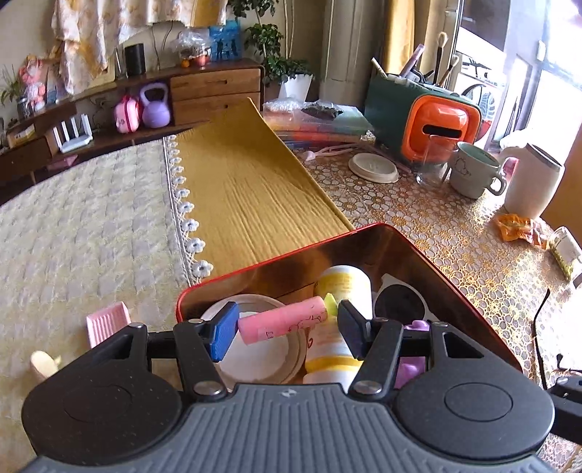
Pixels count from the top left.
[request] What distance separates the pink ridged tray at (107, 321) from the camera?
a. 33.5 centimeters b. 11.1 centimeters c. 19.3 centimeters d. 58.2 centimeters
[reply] c
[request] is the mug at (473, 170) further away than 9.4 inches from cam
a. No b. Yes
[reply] b
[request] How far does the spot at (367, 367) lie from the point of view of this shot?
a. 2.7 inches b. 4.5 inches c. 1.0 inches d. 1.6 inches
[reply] a
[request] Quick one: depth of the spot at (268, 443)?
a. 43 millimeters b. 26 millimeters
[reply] a
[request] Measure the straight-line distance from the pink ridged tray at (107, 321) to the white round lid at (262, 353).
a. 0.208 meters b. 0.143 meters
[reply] b
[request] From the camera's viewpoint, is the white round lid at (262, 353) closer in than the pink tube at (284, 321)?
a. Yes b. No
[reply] b
